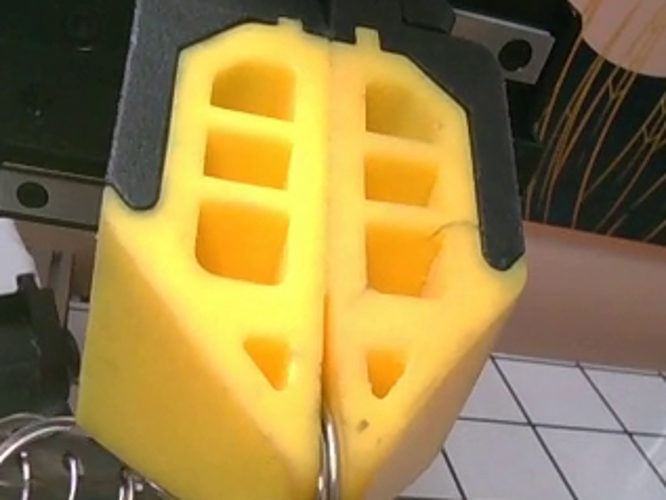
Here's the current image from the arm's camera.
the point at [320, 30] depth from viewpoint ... 114 mm
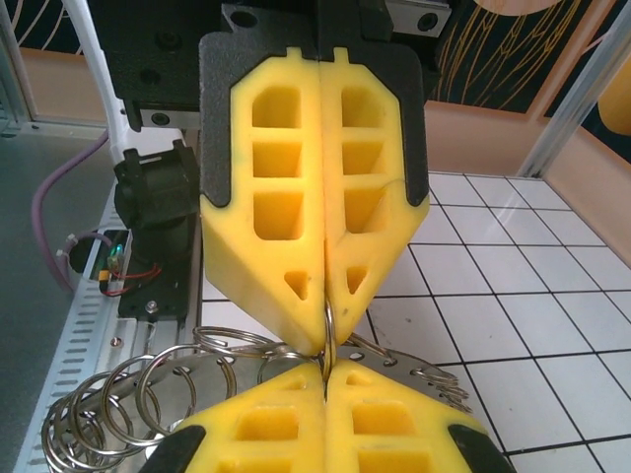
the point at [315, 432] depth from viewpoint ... 62 mm
